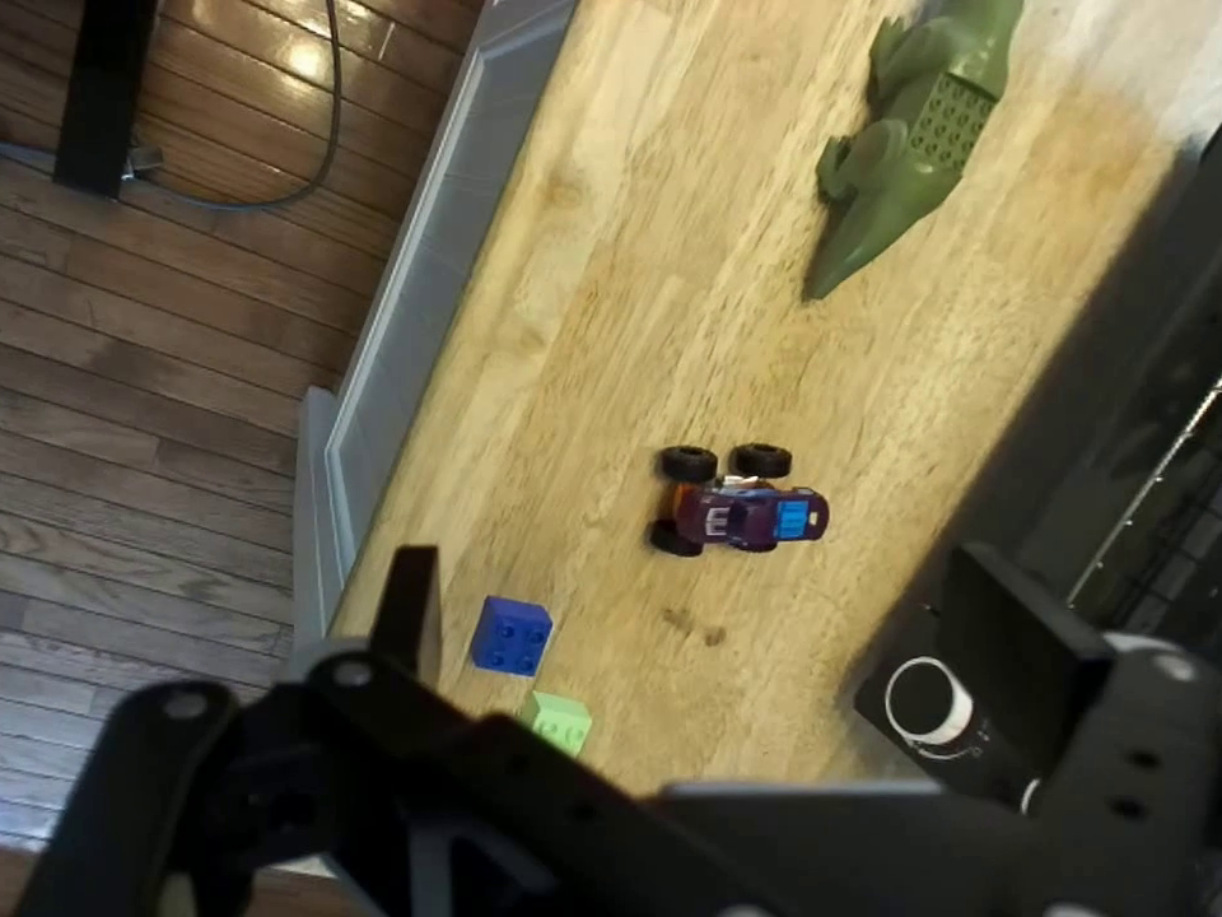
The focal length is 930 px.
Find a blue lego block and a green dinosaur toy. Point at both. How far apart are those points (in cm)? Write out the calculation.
Blue lego block: pixel (516, 625), depth ≈ 46.5 cm
Green dinosaur toy: pixel (940, 61), depth ≈ 39.6 cm
Gap across the image ≈ 30.9 cm
Depth gap = 46.5 - 39.6 = 6.9 cm
Straight-line distance = √(gap across the image² + depth gap²) = √(30.9² + 6.9²) = 31.7 cm
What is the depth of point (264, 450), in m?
1.39
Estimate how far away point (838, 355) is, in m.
0.48
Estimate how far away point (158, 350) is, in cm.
129.9
